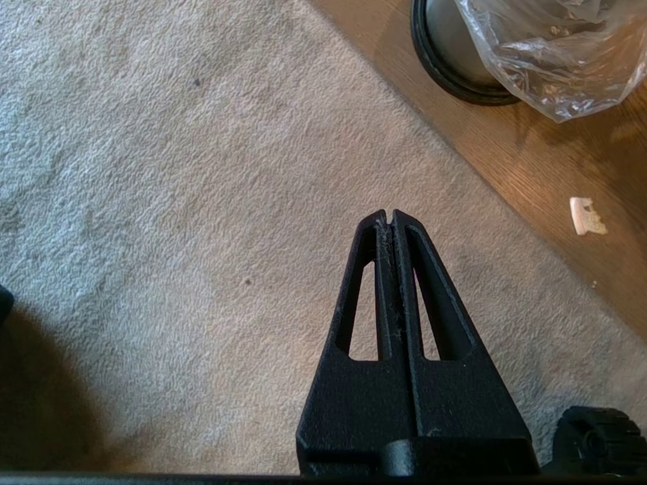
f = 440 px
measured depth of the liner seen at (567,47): 35.4 cm
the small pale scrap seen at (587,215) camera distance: 59.6 cm
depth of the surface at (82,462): 64.0 cm
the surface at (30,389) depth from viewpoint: 64.5 cm
